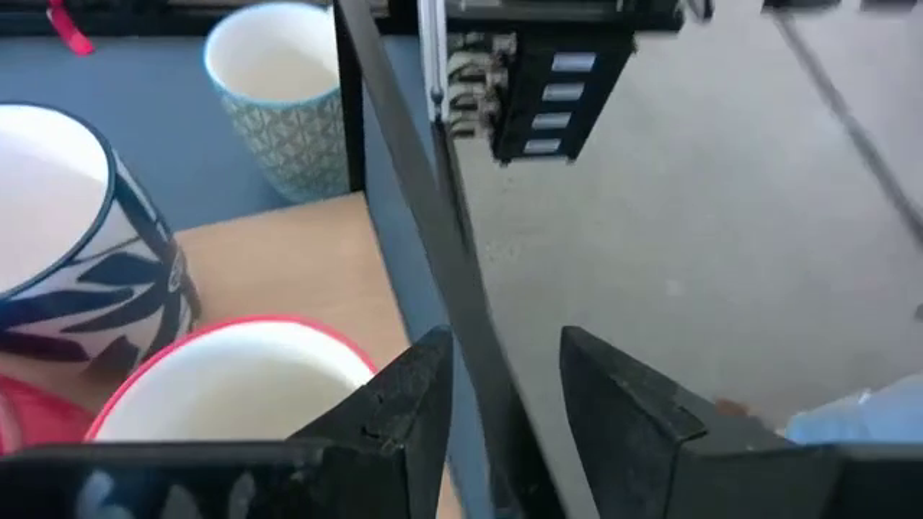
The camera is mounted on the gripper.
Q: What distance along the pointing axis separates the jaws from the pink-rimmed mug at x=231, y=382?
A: 2.6 centimeters
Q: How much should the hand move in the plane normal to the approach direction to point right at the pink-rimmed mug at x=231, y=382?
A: 8.3 centimeters left; 2.8 centimeters down
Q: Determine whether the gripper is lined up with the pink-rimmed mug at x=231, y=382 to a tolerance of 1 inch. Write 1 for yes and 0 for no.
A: 0
